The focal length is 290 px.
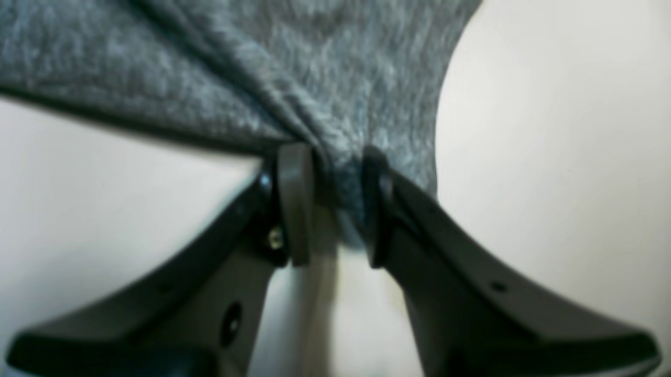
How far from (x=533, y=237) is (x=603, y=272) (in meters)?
0.08

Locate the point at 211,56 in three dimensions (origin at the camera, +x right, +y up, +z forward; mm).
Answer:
(-44, 46, 100)

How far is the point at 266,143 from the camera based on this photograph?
0.11 m

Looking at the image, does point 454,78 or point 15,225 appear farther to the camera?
point 454,78

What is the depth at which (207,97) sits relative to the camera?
0.329 feet

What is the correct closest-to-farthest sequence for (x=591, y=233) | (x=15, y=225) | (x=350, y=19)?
1. (x=15, y=225)
2. (x=350, y=19)
3. (x=591, y=233)

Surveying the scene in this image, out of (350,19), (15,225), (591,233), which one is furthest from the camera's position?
(591,233)

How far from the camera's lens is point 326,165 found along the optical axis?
0.11m

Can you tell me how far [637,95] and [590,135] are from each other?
69 mm

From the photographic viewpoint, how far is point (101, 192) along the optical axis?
0.10 metres

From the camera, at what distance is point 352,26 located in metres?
0.13

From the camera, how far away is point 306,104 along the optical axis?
10.8 cm

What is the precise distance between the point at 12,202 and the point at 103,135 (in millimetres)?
34

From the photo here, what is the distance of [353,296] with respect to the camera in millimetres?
136

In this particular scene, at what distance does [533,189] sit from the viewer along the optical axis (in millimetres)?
178

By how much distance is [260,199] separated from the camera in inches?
3.42

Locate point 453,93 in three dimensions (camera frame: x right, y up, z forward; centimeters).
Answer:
(6.1, 5.0, 15.2)

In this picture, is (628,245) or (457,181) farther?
(628,245)

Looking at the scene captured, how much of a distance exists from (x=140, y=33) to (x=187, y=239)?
7.3 cm

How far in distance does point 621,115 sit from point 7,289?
34.9cm

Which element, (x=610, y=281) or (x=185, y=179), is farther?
(x=610, y=281)

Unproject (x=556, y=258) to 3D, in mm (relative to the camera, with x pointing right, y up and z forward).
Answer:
(144, -46, 189)

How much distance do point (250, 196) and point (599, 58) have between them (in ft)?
0.82
